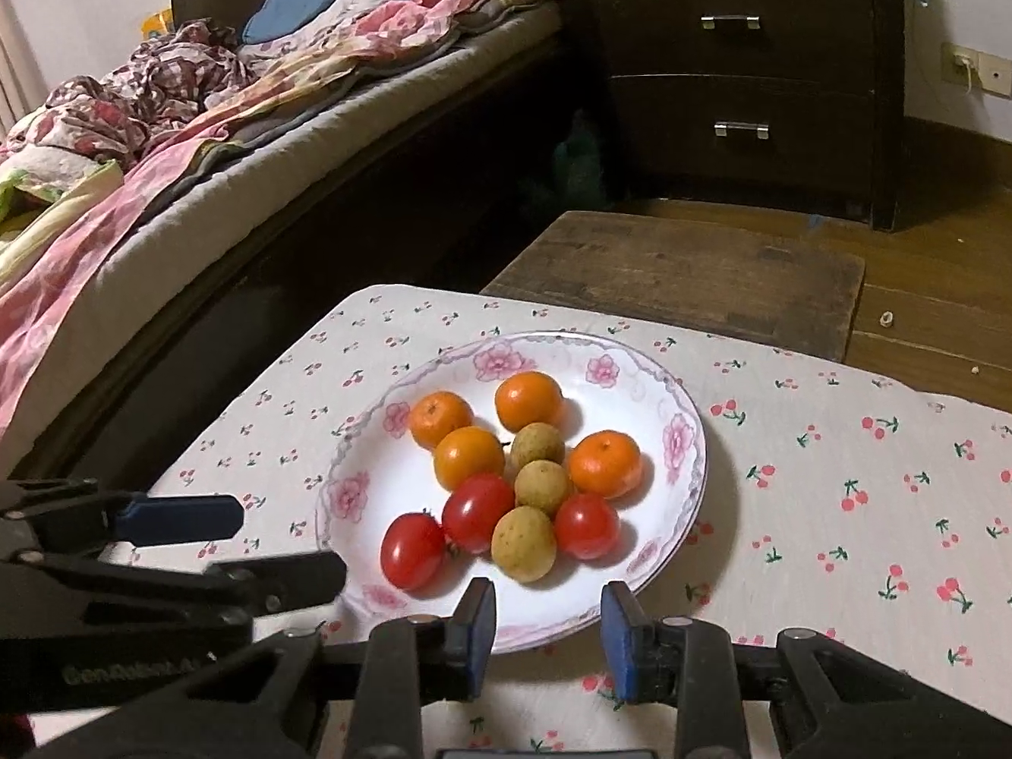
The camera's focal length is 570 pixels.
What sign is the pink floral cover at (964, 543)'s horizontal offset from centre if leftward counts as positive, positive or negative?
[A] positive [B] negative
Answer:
B
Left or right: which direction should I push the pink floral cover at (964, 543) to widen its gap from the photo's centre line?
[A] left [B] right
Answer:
B
